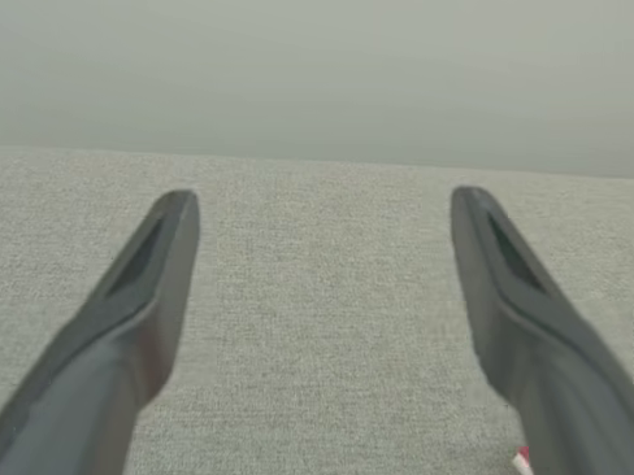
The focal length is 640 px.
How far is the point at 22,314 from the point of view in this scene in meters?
0.279

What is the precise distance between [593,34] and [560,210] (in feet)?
0.901

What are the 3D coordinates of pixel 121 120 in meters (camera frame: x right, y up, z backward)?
(-0.201, 0.121, -0.637)

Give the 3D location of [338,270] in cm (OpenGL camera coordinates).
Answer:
(1.1, -1.7, -33.2)

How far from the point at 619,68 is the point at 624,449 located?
25.33 inches

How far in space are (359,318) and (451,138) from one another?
40.3 cm

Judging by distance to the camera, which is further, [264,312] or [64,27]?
[64,27]

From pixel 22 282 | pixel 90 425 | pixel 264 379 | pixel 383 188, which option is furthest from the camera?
pixel 383 188

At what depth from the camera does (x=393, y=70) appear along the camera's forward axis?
615 mm

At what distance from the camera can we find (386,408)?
0.264 metres

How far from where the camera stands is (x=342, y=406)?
0.261 m

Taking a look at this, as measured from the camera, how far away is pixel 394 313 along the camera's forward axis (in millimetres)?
310

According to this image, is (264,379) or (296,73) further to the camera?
(296,73)

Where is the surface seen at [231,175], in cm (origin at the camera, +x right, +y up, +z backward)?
(-5.5, 4.0, -40.9)

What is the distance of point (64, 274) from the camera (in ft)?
1.001

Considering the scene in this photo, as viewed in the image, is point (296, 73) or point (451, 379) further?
point (296, 73)

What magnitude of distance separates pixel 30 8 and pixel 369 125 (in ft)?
1.143

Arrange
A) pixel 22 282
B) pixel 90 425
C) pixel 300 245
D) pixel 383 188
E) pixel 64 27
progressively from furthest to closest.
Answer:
pixel 64 27 > pixel 383 188 > pixel 300 245 > pixel 22 282 > pixel 90 425

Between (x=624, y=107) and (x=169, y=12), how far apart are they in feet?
1.528

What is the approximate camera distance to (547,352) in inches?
3.12

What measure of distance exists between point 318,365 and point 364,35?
404 mm

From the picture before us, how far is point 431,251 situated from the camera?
357mm

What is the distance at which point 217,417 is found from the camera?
0.250 metres
